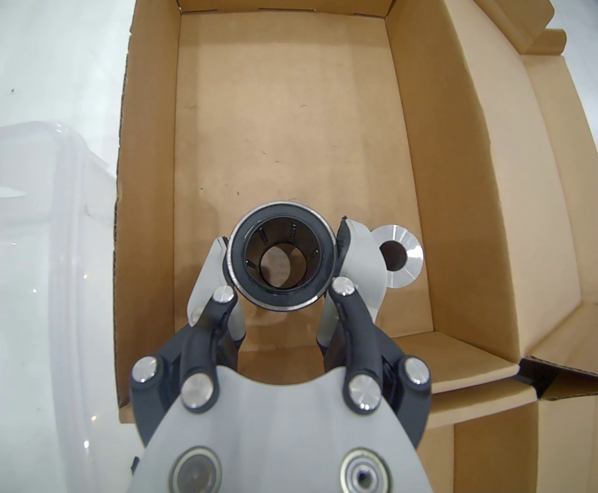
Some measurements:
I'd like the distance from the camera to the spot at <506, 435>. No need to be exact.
0.13 m
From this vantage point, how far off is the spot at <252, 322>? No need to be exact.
0.17 m
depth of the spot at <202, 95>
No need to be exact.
0.19 m
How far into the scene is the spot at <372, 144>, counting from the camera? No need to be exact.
0.19 m
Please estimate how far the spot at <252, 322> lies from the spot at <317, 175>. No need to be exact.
0.13 m
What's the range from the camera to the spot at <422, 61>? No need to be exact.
0.17 m
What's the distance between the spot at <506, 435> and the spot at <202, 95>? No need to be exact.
0.34 m
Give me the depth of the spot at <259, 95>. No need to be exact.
0.19 m
